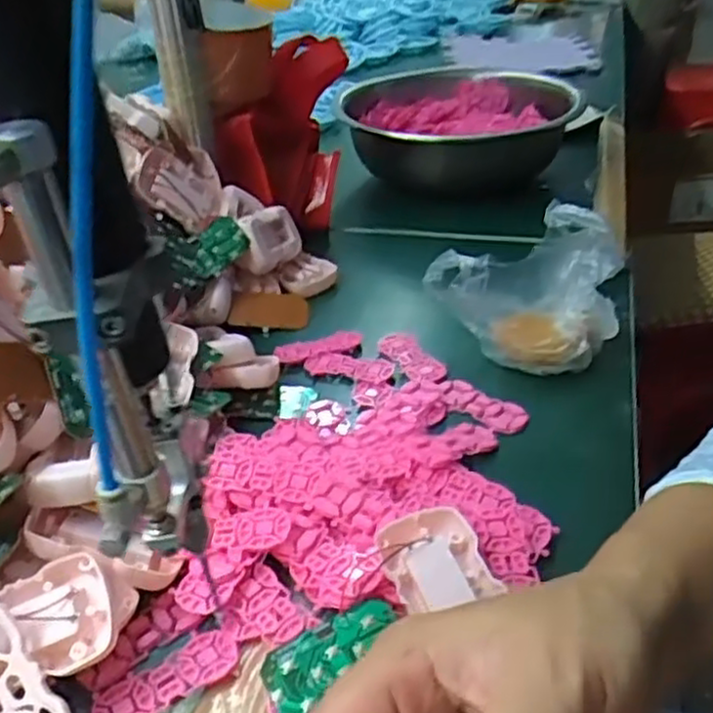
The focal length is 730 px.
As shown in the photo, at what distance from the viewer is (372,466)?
1.573ft

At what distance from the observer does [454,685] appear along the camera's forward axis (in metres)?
0.204

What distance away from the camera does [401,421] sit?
1.713 feet

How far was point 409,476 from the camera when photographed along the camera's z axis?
1.567 feet

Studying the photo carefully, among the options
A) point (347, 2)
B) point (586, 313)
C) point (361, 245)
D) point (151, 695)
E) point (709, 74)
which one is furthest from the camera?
point (709, 74)

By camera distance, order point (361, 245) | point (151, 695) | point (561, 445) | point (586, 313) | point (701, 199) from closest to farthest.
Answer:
point (151, 695) < point (561, 445) < point (586, 313) < point (361, 245) < point (701, 199)

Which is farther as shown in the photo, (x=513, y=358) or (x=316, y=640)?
(x=513, y=358)

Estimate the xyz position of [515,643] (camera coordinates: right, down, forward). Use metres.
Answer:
(0.042, 0.075, 0.193)

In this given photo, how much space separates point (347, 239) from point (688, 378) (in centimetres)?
66.8

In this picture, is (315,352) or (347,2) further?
(347,2)

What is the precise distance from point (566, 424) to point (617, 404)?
4.7 centimetres

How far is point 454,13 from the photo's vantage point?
5.694 feet

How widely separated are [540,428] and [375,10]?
4.488ft

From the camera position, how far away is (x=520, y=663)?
0.609 feet

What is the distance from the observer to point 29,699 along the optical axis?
0.340 meters

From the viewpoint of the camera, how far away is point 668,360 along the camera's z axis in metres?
1.144

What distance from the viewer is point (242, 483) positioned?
46.1 cm

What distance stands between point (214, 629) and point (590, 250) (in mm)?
401

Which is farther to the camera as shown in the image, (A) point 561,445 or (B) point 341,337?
(B) point 341,337

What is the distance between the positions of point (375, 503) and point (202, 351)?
0.634ft

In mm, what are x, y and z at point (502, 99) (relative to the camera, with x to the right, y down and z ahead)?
(206, -363, 1032)

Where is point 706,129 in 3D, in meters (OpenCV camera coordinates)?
(1.001, -0.649, 2.093)

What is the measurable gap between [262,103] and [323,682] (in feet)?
1.886
